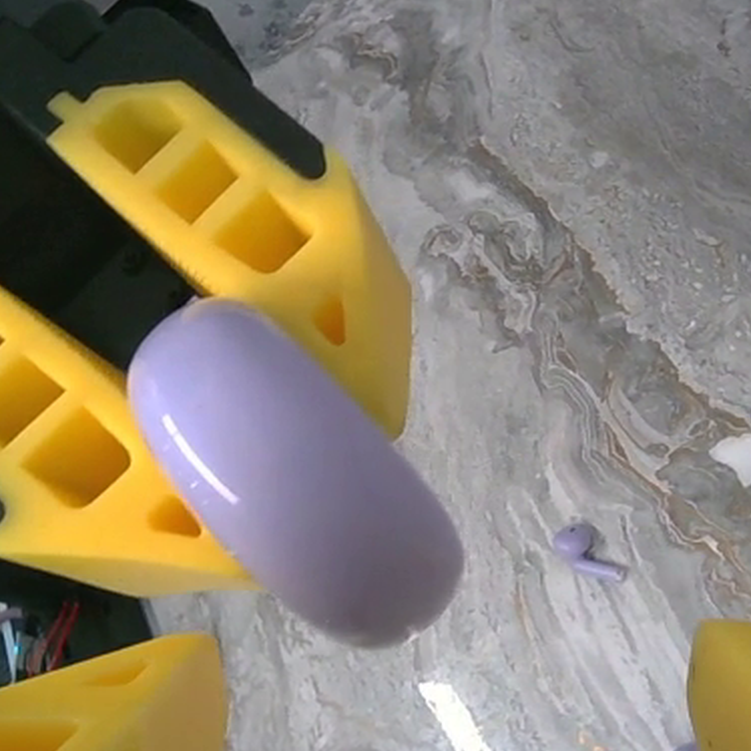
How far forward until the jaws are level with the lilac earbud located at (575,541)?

19.6 centimetres

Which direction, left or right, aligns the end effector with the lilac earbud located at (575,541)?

right

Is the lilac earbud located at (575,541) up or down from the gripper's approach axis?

down

